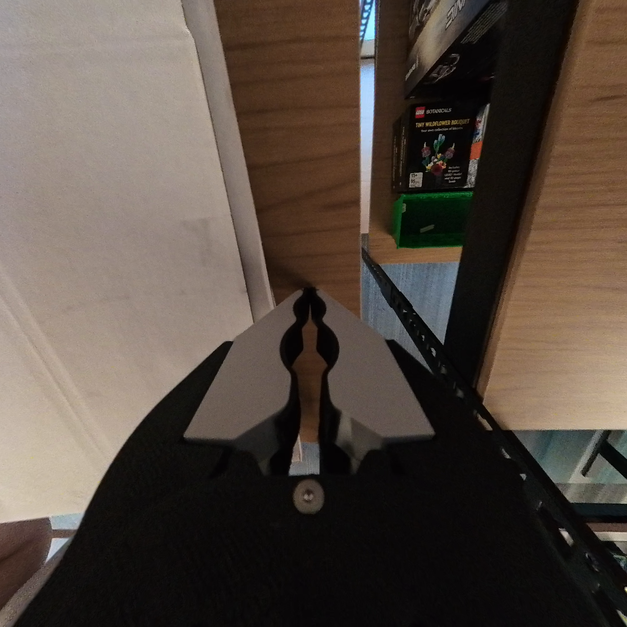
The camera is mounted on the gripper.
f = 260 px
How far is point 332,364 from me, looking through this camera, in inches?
It's 4.0 in away.
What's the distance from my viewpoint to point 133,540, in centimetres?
Somewhere near 4.5 cm.
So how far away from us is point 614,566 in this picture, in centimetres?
Somewhere near 10.8 cm.
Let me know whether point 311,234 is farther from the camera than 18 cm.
No.
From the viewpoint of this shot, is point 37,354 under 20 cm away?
Yes.
